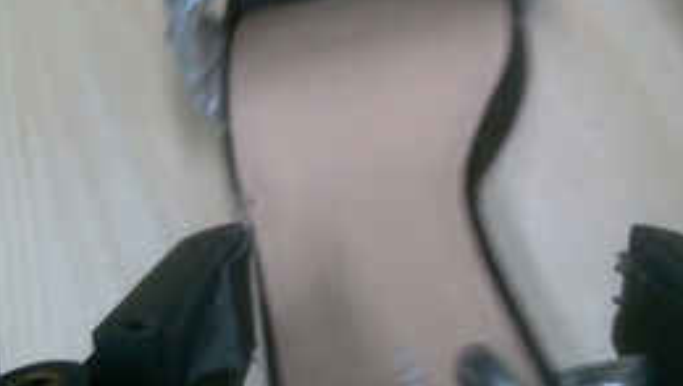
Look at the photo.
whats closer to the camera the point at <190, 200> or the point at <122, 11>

The point at <190, 200>.

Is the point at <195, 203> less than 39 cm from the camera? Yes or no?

Yes.

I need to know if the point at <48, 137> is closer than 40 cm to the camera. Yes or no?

Yes.

